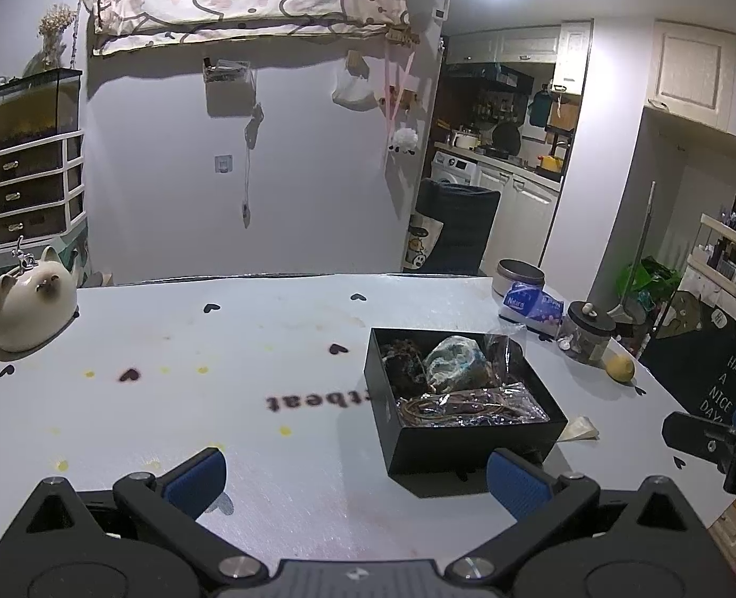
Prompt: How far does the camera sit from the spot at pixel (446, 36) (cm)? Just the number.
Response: 300.8

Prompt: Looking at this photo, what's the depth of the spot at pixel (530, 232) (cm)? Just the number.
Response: 229.5

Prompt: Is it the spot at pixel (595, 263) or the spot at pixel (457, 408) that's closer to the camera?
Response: spot at pixel (457, 408)

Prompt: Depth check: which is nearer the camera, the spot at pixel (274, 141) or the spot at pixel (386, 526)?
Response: spot at pixel (386, 526)

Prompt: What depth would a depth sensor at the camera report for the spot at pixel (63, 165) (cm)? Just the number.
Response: 79.8

